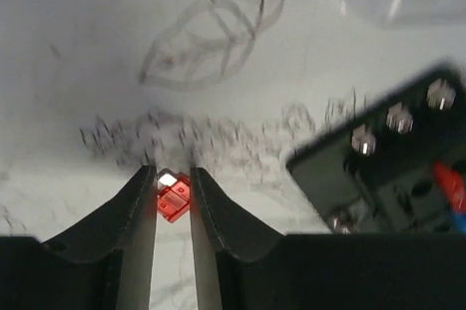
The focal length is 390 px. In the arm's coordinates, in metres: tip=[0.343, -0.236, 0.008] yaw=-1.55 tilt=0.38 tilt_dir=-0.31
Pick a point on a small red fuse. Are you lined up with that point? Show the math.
Small red fuse: pixel (173, 197)
Spot straight below the gripper: (158, 170)
Offset right in the picture ≈ 0.006 m
Offset up in the picture ≈ -0.014 m
Picture right, in the arm's axes = (cos(yaw), sin(yaw)) = (cos(-1.55), sin(-1.55)) = (0.021, -1.000)
Picture up, in the arm's axes = (-sin(yaw), cos(yaw)) = (1.000, 0.021)
Move = offset right · picture right + offset up · picture up = 0.006 · (0.021, -1.000) + (-0.014) · (1.000, 0.021) = (-0.014, -0.006) m
Target = tip + move = (0.343, -0.236) + (-0.014, -0.006) = (0.329, -0.242) m
Distance to move = √((-0.014)² + (-0.006)²) = 0.015 m
Lined up (within 0.02 m)? 0.015 < 0.02, so yes
